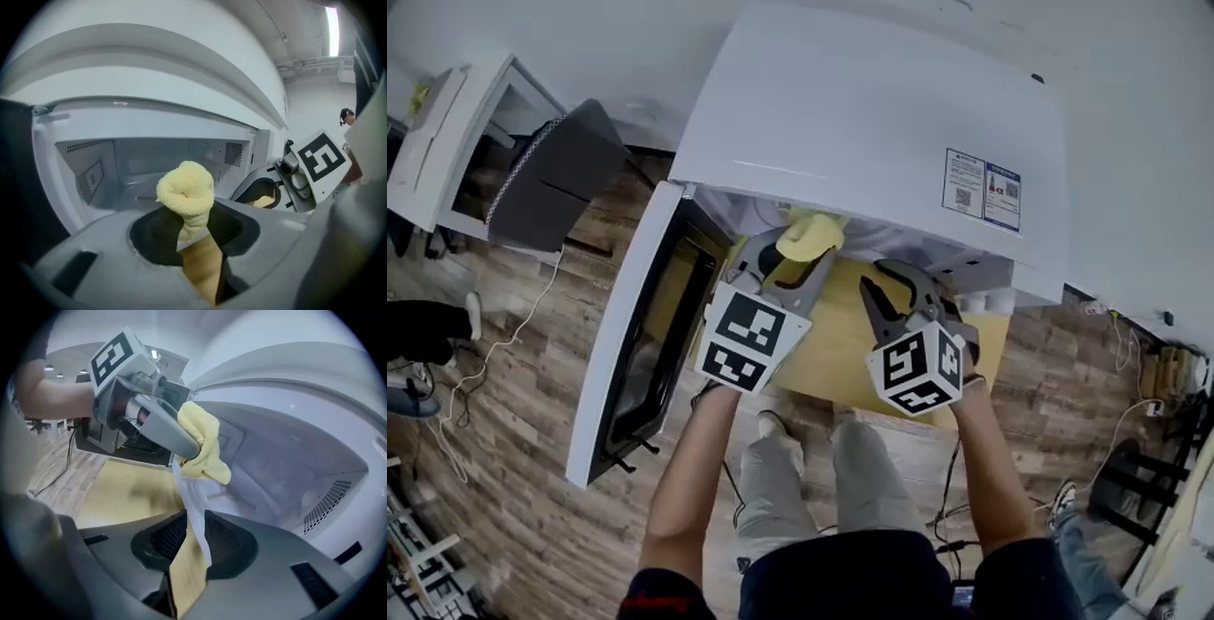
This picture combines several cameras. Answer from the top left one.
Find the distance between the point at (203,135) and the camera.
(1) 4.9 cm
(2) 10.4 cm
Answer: (2)
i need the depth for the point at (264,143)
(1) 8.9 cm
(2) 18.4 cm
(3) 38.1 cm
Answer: (2)
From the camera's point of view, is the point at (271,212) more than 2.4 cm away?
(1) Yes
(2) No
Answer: (1)
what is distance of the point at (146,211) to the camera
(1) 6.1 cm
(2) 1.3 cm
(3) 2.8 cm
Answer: (1)
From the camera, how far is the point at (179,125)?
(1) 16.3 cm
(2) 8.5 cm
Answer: (2)
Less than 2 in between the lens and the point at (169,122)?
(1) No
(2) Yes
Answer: (1)
